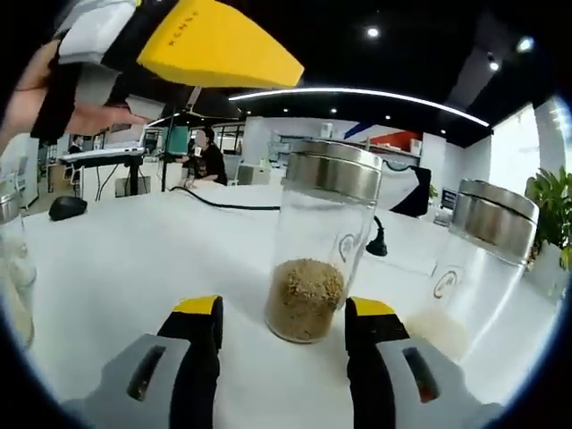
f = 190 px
Can you tell me if the seasoning bottle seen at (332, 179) is too wide for a gripper that opens to 0.021 m?
=> yes
To reach where the curved light strip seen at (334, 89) sits, must the seasoning bottle move closer to the camera or farther from the camera?
=> farther
In the frame, which way do you look from the curved light strip to find the seasoning bottle: down or up?
=> down
